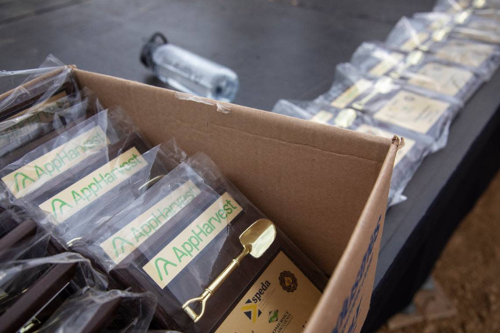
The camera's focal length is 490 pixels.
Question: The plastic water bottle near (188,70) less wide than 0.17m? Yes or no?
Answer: yes

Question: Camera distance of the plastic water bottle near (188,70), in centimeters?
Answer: 101.1cm

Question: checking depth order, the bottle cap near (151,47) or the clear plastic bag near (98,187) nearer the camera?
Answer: the clear plastic bag

